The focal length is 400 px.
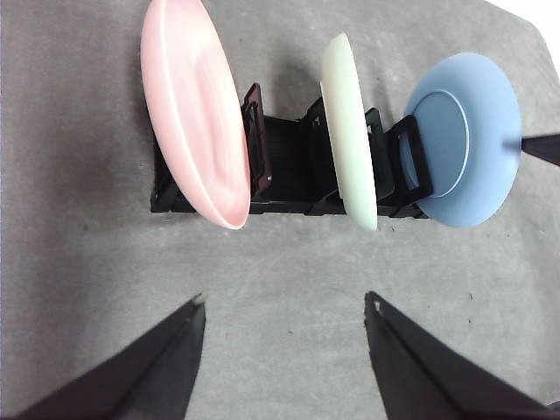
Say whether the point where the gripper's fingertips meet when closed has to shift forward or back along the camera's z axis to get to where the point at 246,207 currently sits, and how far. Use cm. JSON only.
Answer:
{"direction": "forward", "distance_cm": 25.5}

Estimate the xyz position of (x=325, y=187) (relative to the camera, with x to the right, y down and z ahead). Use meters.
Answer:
(0.041, -0.024, 0.428)

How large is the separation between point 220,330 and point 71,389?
31.0 cm

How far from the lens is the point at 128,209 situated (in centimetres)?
36.8

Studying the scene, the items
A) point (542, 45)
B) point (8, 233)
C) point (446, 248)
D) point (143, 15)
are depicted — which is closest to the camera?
point (8, 233)

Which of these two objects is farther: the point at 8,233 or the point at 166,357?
the point at 8,233

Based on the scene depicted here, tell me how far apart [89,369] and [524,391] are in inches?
21.63

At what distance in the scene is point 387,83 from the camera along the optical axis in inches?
24.43

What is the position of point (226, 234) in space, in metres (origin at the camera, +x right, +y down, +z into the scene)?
(-0.062, 0.024, 0.408)

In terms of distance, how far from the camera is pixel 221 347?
14.54 inches

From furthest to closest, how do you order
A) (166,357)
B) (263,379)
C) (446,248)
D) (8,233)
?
(446,248)
(263,379)
(8,233)
(166,357)

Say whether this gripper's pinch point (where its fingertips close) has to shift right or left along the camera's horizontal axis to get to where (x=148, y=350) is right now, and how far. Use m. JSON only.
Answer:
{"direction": "left", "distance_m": 0.032}

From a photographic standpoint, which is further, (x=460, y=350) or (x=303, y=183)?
(x=460, y=350)

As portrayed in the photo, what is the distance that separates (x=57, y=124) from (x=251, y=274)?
0.749ft

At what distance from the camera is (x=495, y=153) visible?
1.304 ft

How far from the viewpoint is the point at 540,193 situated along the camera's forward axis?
2.404ft

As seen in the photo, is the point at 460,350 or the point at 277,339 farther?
the point at 460,350

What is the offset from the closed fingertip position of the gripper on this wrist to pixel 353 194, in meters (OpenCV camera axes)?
(0.060, -0.044, 0.235)

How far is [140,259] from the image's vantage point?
359 millimetres

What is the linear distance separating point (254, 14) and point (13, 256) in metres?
0.41

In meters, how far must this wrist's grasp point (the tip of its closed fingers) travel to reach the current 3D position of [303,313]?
0.31

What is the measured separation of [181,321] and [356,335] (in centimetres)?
37.3

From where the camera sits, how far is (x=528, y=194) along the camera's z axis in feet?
2.34

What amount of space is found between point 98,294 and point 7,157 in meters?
0.14

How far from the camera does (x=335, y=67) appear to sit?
1.109 ft

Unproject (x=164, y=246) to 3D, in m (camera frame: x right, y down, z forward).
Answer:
(-0.115, 0.034, 0.373)

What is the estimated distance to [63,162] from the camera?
35.4 cm
